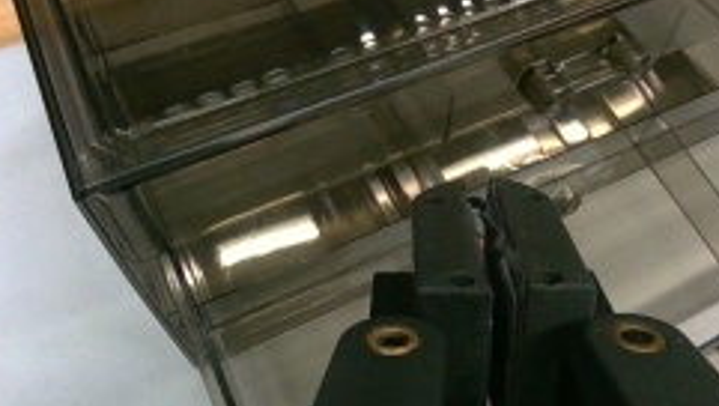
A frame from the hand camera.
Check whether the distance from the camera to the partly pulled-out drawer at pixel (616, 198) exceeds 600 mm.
no
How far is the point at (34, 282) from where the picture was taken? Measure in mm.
229 mm from the camera.
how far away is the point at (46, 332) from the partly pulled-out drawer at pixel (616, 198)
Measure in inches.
roughly 8.1 in
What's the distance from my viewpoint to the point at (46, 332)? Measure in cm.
22.0 cm from the camera.
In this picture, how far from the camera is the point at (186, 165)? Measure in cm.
It's about 12.8 cm away.
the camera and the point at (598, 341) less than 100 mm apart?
yes
